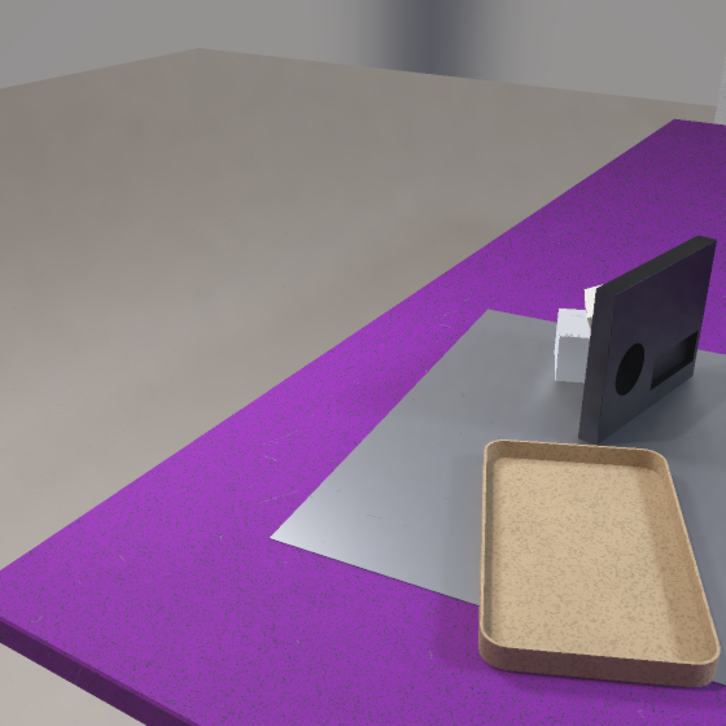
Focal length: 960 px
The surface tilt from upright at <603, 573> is 90 deg.
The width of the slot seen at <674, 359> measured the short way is 3.7 centimetres.
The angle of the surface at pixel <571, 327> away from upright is 90 deg.
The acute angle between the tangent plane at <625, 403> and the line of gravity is 0 deg.
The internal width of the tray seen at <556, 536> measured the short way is 15.8 centimetres.
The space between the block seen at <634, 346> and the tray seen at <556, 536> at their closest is 3.4 centimetres.
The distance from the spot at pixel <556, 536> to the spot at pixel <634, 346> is 24.0 centimetres.
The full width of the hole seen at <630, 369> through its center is 5.4 centimetres.
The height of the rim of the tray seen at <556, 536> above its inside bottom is 1.8 centimetres.
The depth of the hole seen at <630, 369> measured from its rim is 1.9 centimetres.
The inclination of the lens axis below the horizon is 27 deg.
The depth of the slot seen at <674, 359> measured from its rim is 0.9 centimetres.
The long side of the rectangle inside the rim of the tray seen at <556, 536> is 26.7 centimetres.
